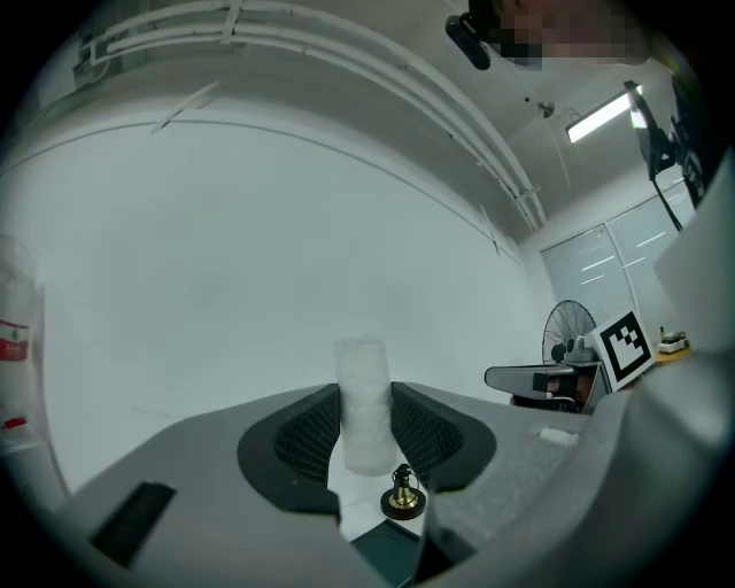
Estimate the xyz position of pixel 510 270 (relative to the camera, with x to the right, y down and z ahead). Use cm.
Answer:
(151.3, -24.2, 153.9)

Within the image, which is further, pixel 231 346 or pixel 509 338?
pixel 509 338

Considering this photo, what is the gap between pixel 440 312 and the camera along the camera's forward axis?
726 millimetres

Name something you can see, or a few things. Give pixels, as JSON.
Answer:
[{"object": "green box", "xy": [389, 559]}, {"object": "cylinder", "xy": [365, 403]}]

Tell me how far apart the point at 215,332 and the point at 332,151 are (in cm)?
94.3

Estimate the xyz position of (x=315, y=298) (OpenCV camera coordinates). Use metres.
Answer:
(-0.152, 0.014, 0.482)

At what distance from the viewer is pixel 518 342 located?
3.753ft

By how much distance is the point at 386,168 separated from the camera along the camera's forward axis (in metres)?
0.914

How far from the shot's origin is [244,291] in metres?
0.391

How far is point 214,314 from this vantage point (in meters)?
0.338

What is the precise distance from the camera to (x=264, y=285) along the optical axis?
423mm

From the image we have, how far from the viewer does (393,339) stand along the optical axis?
566 mm

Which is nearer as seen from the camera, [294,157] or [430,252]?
[294,157]

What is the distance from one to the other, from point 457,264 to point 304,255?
0.838 meters

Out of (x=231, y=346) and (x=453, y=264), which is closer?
(x=231, y=346)

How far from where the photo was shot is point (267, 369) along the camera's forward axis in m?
0.365

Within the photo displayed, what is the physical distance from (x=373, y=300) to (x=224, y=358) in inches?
17.93

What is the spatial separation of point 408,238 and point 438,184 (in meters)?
0.944
